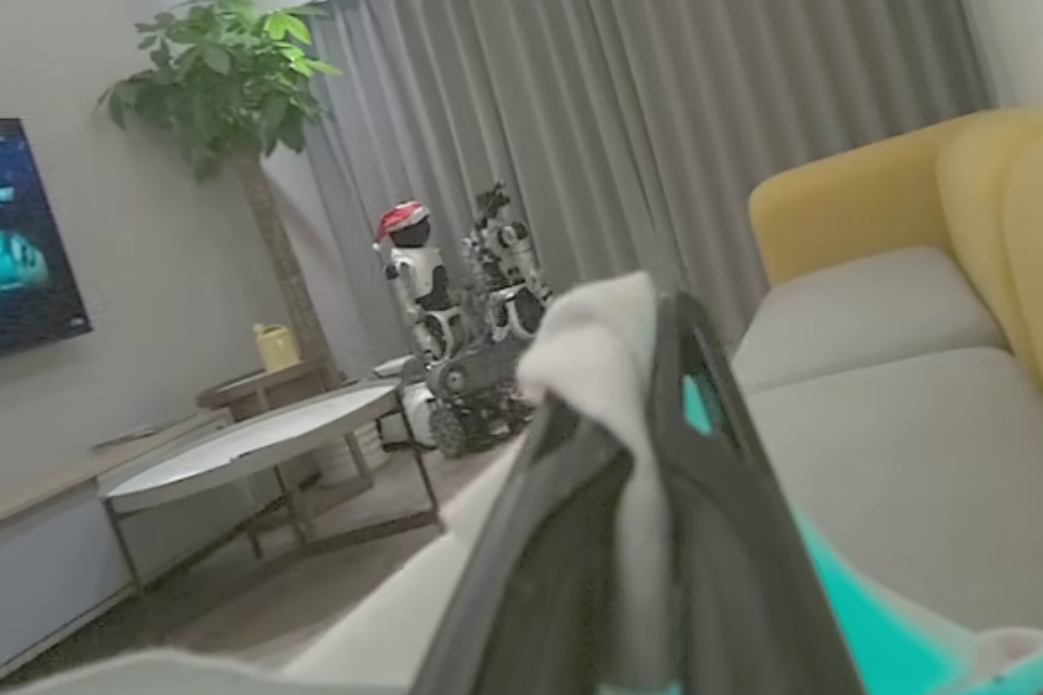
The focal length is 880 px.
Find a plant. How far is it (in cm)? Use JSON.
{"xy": [223, 88], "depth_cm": 345.0}
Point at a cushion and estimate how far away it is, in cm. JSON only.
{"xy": [925, 457], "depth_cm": 106.5}
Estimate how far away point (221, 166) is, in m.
3.736
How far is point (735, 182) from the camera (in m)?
3.858
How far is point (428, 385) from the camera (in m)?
3.680
